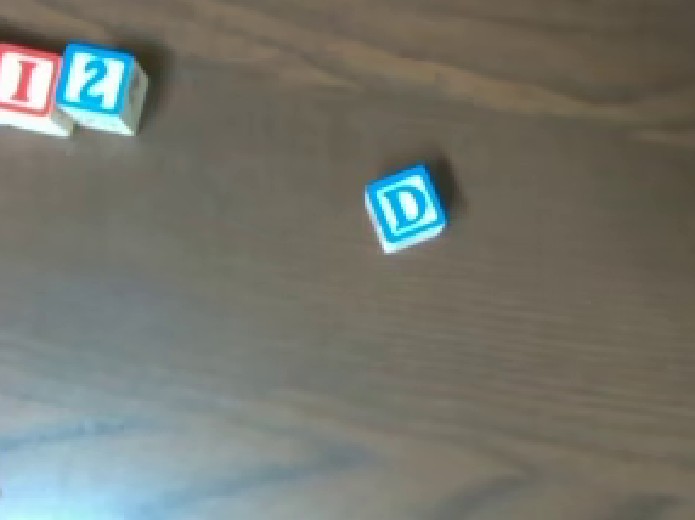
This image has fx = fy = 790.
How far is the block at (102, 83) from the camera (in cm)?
35.4
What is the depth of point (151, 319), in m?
0.381
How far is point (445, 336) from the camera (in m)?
0.393
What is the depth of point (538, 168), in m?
0.401
